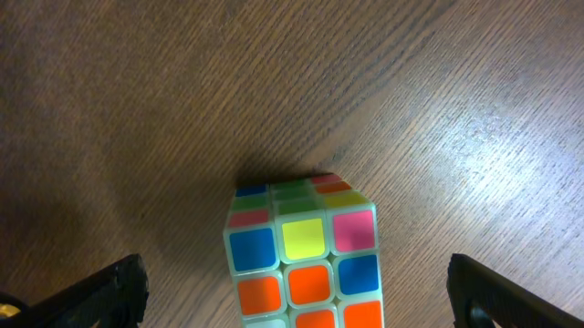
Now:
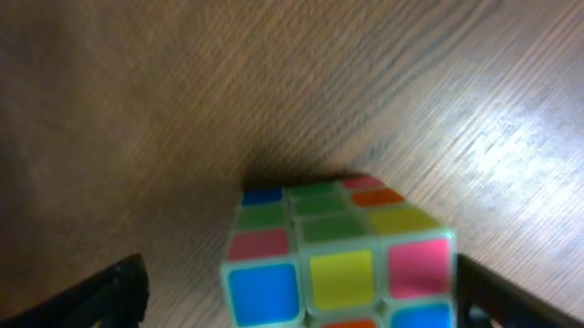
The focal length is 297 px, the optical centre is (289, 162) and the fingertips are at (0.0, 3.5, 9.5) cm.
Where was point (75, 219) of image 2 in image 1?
[105, 211]
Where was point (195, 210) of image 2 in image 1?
[199, 203]
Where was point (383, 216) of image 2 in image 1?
[332, 198]
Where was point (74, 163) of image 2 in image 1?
[105, 167]
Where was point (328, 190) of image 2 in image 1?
[300, 185]
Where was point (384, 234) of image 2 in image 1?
[330, 208]
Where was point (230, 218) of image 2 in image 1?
[226, 208]
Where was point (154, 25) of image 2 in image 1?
[168, 63]
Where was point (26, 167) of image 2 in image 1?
[67, 172]
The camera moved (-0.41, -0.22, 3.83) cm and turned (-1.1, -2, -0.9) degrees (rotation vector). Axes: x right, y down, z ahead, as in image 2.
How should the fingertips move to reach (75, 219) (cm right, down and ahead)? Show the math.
Same point in image 1: (105, 211)
Lens distortion: small
With the camera's turn undone = (105, 211) rotated by (1.1, 2, 0.9) degrees = (119, 201)
Disparity in x = 119 - 75 = 44 px
Pixels from centre = 119 - 289 = -170 px
Depth = (focal length × move right - pixels from centre × move ahead) / disparity = (297 × (-0.41) - (-170) × 3.83) / 44 = (-121.77 - (-651.1)) / 44 = 529.33 / 44 = 12.0 cm
Right of the camera ≈ -8.8 cm
Down from the camera ≈ 2.3 cm
Offset = (right, down, depth) - fingertips = (-8.8, 2.3, 12.0) - (0.0, 3.5, 9.5) = (-8.8, -1.2, 2.5) cm
Is that point where the fingertips would close? no
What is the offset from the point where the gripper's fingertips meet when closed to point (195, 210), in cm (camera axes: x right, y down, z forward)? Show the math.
Same point in image 1: (199, 203)
Lens distortion: small
With the camera's turn undone = (199, 203) rotated by (1.1, 2, 0.9) degrees = (210, 196)
Disparity in x = 210 - 195 = 15 px
Pixels from centre = 210 - 289 = -79 px
Depth = (focal length × move right - pixels from centre × move ahead) / disparity = (297 × (-0.41) - (-79) × 3.83) / 15 = (-121.77 - (-302.57)) / 15 = 180.8 / 15 = 12.1 cm
Right of the camera = (x - centre x) × depth / focal length = (195 - 289) × 12.1 / 297 = -3.8 cm
Down from the camera = (y - centre y) × depth / focal length = (210 - 162) × 12.1 / 297 = 2.0 cm
Offset = (right, down, depth) - fingertips = (-3.8, 2.0, 12.1) - (0.0, 3.5, 9.5) = (-3.8, -1.5, 2.6) cm
Is that point where the fingertips would close? no
